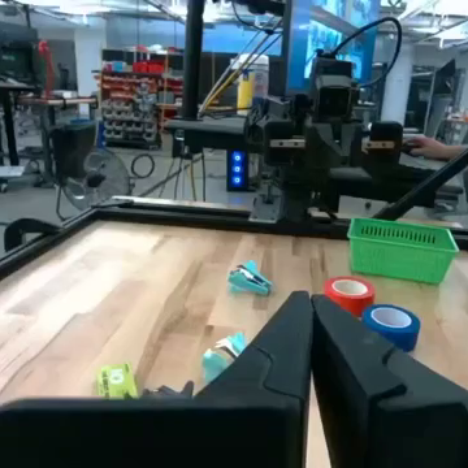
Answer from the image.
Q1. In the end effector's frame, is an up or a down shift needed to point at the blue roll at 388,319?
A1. down

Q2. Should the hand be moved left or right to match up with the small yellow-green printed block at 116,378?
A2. left

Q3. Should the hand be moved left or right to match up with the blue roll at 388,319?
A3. right

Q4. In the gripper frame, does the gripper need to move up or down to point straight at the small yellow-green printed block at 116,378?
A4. down

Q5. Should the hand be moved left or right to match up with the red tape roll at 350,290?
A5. right

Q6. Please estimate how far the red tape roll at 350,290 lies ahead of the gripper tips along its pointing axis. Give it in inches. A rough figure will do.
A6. 14 inches

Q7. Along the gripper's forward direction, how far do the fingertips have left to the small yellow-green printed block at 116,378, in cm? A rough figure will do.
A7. 19 centimetres

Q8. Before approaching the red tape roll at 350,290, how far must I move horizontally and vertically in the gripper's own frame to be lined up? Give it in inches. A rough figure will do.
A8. right 3 inches and down 7 inches

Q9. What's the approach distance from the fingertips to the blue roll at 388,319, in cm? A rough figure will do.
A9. 31 centimetres

